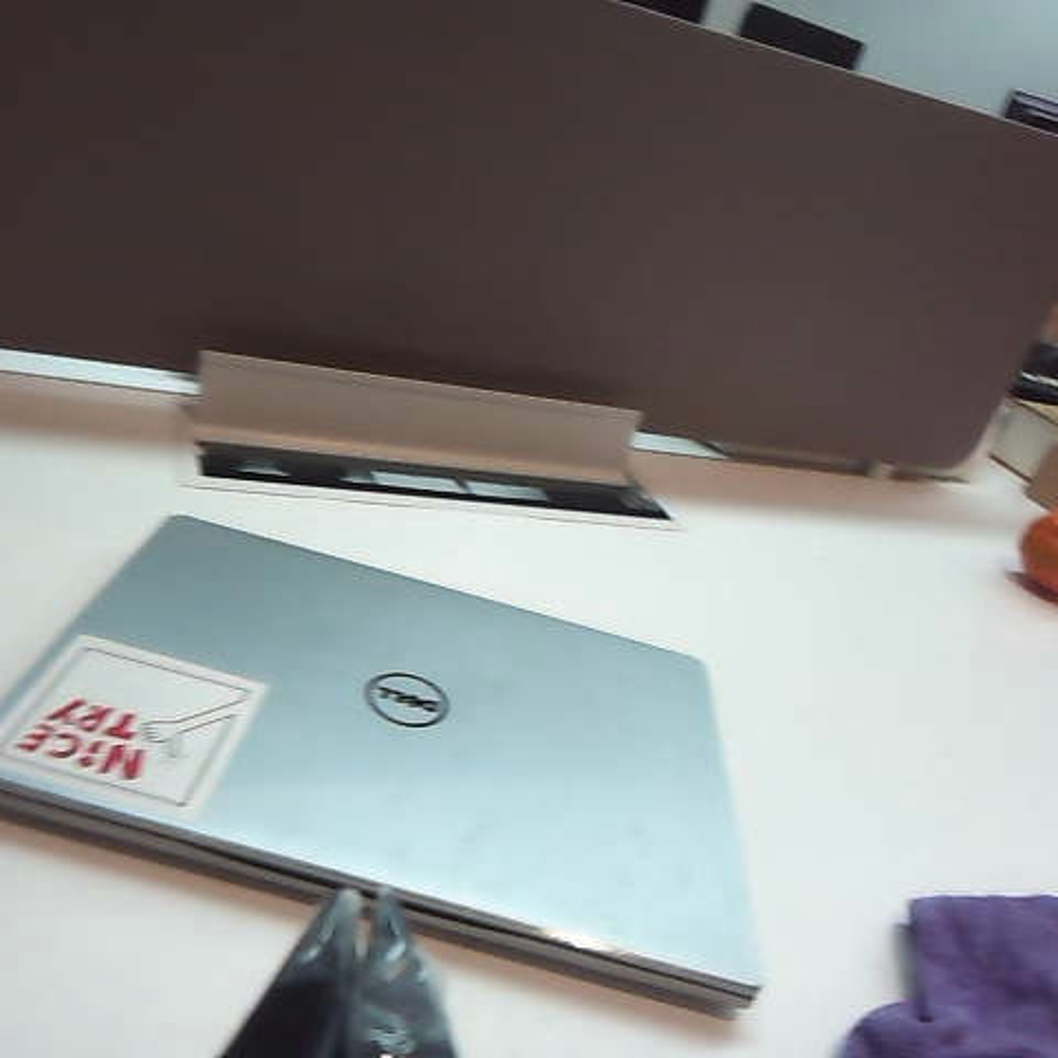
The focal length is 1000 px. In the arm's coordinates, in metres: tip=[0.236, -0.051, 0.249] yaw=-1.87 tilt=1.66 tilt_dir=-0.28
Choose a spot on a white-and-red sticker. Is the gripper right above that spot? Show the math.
White-and-red sticker: at (133, 724)
Spot straight below the gripper: below the picture
Offset right in the picture ≈ -0.092 m
Offset up in the picture ≈ 0.285 m
Picture right, in the arm's axes = (cos(yaw), sin(yaw)) = (cos(-1.87), sin(-1.87)) = (-0.295, -0.956)
Picture up, in the arm's axes = (-sin(yaw), cos(yaw)) = (0.956, -0.295)
Move = offset right × picture right + offset up × picture up = -0.092 × (-0.295, -0.956) + 0.285 × (0.956, -0.295) = (0.300, 0.004) m
Goal = tip + move = (0.236, -0.051) + (0.300, 0.004) = (0.536, -0.047) m
Length of the move = √(0.300² + 0.004²) = 0.300 m
Lined up (within 0.02 m)? 0.300 ≥ 0.02, so no
